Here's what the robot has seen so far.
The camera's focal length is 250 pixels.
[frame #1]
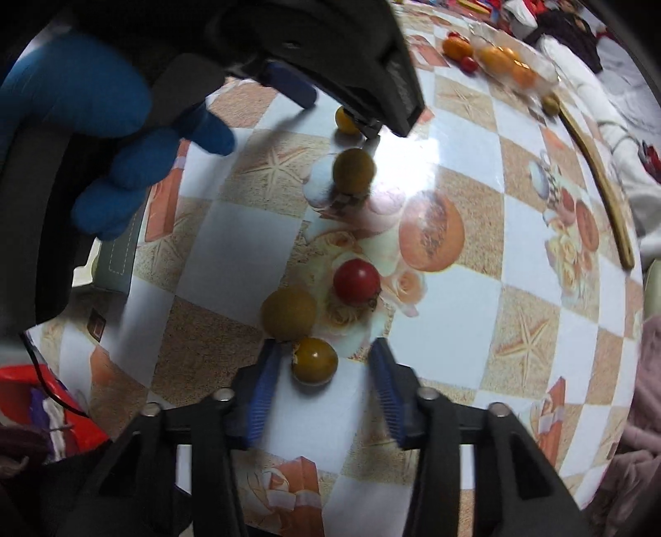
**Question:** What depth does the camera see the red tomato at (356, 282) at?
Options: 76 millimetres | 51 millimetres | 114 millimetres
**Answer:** 114 millimetres

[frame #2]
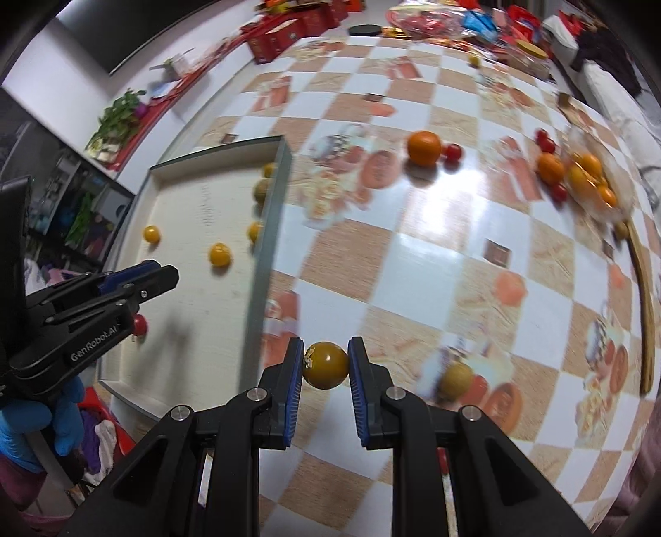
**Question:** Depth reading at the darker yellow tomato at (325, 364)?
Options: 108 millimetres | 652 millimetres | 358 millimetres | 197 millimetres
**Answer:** 108 millimetres

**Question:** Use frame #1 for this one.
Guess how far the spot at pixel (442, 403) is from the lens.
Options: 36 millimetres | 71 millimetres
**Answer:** 71 millimetres

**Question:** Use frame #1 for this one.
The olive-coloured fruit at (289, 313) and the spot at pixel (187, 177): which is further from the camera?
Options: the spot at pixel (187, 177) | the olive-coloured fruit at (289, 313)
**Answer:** the spot at pixel (187, 177)

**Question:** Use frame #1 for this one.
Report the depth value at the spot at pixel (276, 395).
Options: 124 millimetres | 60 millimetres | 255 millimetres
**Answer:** 124 millimetres

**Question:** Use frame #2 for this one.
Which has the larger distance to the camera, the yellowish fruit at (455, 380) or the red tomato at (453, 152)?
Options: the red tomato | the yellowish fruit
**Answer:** the red tomato

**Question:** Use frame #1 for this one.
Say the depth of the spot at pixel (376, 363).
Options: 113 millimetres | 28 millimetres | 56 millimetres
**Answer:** 113 millimetres

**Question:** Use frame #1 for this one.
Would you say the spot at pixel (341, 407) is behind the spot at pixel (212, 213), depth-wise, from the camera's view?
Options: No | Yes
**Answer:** No

